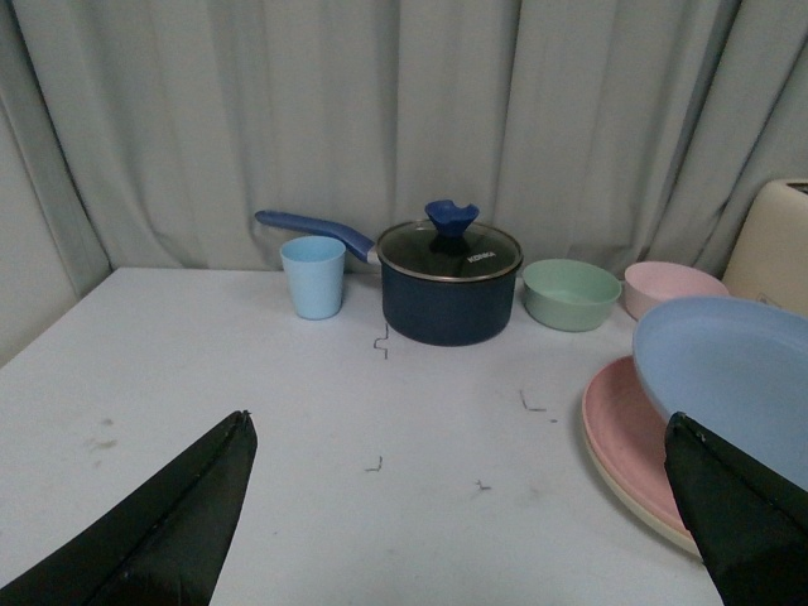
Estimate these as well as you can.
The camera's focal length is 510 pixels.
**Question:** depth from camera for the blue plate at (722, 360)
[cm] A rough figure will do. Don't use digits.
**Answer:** forty-three centimetres

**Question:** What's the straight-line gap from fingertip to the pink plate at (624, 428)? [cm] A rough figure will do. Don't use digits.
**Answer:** forty centimetres

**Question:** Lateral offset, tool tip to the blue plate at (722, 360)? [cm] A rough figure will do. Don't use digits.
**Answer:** right: twenty-six centimetres

